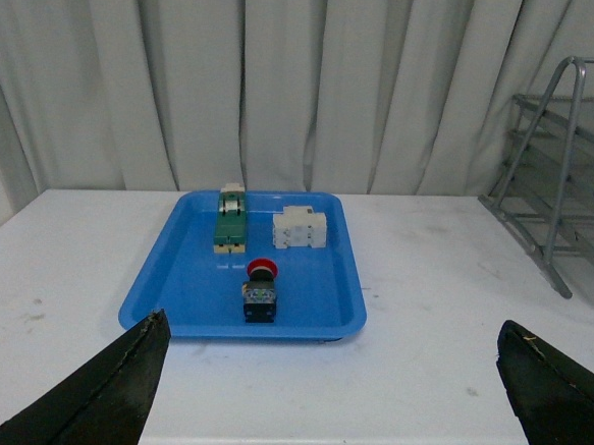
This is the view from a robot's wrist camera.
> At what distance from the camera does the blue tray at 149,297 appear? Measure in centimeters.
47.0
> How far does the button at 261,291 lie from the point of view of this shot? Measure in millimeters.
450
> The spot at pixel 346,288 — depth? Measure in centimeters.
48.6
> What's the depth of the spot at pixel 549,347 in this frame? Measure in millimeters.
86
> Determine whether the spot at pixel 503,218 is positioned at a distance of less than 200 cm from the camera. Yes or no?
Yes.
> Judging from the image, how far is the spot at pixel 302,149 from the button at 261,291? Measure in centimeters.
32.7
